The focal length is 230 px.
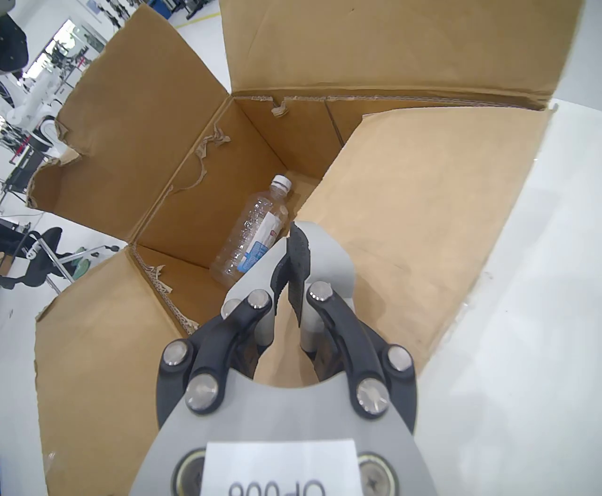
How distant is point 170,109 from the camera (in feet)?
0.76

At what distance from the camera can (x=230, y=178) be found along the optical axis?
0.31 m

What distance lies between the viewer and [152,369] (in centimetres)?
16.2

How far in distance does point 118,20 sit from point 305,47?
23.290 ft

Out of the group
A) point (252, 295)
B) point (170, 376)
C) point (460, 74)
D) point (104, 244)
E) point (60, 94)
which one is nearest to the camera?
point (170, 376)

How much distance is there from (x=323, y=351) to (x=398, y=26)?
0.623 ft

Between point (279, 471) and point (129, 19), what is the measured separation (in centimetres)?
32.8

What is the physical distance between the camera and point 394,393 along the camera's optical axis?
6.0cm

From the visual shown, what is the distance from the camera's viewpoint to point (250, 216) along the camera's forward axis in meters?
0.33

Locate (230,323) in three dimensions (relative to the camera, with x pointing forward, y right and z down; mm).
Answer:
(77, -20, 28)

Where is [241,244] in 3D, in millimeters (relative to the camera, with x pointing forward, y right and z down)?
(322, -69, 5)

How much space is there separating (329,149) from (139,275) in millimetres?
244

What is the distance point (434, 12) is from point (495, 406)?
0.30 metres

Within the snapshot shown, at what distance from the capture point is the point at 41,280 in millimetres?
1390

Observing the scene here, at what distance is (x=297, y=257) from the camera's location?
0.11 metres

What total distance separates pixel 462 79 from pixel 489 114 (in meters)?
0.03

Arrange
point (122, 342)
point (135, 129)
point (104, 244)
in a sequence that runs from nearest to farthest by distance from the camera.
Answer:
1. point (122, 342)
2. point (135, 129)
3. point (104, 244)

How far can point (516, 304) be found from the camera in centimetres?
19.6

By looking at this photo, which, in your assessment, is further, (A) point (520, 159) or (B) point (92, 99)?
(B) point (92, 99)

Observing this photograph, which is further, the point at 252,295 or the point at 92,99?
the point at 92,99

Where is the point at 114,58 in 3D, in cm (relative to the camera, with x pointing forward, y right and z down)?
(18.9, -15.7, -16.6)

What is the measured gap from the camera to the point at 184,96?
23.5 centimetres
